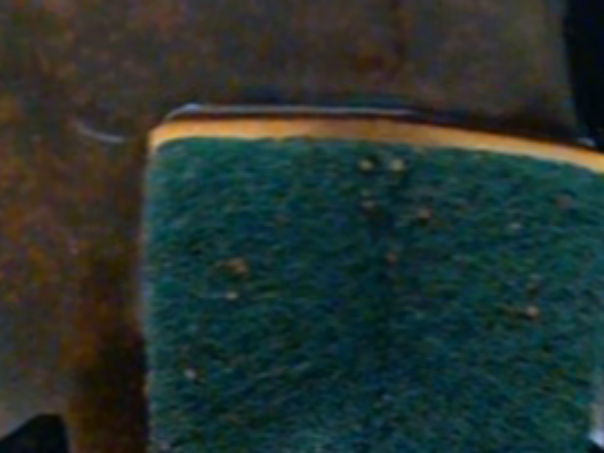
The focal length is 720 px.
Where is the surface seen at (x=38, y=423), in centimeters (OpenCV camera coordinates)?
(-3.4, 2.5, 9.2)

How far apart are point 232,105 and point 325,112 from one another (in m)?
0.013

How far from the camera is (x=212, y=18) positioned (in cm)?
9.9

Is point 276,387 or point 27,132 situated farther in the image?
point 27,132

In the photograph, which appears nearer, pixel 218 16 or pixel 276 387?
pixel 276 387

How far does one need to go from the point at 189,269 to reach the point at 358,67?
4.1 cm

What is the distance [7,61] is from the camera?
99mm

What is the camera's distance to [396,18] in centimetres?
10.0

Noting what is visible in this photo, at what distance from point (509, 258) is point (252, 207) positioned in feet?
0.091

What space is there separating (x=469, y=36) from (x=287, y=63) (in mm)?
26

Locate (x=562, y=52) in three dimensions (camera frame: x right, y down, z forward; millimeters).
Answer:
(37, -25, 101)

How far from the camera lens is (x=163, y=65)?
100mm

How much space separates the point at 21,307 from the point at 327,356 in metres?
0.050

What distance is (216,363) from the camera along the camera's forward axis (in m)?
0.078

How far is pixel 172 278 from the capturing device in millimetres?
77

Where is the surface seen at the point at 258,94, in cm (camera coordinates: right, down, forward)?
(-0.6, -1.9, 10.1)

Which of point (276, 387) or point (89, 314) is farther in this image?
point (89, 314)

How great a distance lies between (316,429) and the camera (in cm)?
8.0

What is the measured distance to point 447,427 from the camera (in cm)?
8.0

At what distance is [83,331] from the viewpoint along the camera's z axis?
10.5 centimetres

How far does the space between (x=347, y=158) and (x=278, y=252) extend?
0.012 meters
